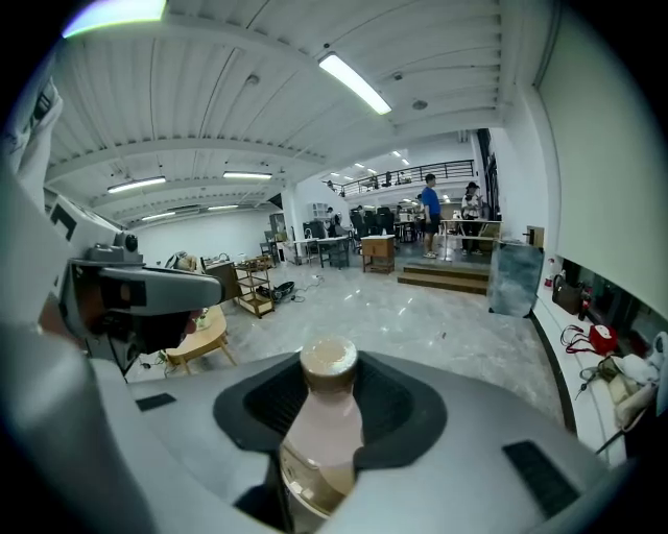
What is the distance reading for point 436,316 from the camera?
1.512 meters

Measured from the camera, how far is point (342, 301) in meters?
2.169

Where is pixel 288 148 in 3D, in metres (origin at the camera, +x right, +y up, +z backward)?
(-0.909, 2.565, -2.676)

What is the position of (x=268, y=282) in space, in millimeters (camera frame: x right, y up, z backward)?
(-858, -111, -2023)

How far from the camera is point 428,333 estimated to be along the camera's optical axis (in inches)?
51.34

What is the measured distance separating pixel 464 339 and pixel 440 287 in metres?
1.173

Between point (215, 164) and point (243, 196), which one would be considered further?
point (243, 196)

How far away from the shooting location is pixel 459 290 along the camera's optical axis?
193.0cm

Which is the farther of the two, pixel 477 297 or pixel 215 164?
pixel 215 164

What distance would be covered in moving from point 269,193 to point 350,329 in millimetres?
5344

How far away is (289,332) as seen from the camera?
161.7 centimetres

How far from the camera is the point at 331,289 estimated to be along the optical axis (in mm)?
2656

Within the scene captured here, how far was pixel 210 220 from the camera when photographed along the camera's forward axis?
4.485m

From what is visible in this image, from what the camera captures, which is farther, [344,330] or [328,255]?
[328,255]

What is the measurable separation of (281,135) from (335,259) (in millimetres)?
2998

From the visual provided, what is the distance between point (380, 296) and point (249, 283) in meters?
1.824

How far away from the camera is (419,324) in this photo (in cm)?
145.2

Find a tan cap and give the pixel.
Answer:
(329, 358)
